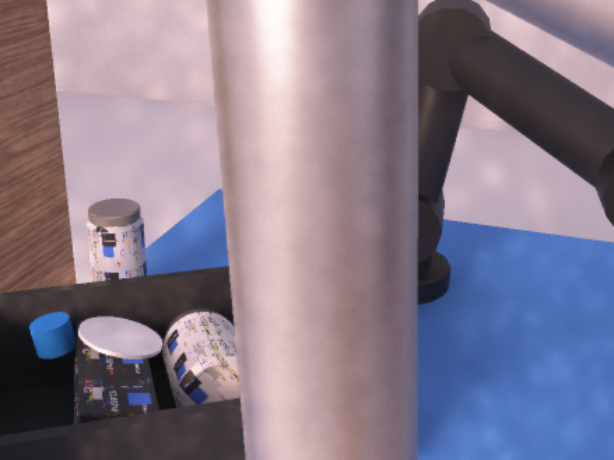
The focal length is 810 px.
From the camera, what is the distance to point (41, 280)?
156.6 centimetres

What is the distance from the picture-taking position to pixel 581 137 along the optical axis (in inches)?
32.36

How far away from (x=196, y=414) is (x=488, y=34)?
1.807ft

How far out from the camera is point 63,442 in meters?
0.64

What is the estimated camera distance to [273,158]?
0.24 metres

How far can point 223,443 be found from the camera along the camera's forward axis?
68.8cm

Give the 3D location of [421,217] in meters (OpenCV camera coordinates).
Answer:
(0.147, -0.016, 1.038)

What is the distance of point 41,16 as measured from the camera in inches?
56.78

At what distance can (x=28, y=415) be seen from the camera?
850mm

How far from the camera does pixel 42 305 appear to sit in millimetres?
858

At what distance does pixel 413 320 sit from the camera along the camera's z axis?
0.912ft

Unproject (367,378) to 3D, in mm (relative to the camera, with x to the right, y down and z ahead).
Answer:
(19, 48, 265)

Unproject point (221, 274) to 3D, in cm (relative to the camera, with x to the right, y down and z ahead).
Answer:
(-9.6, 5.0, 90.5)
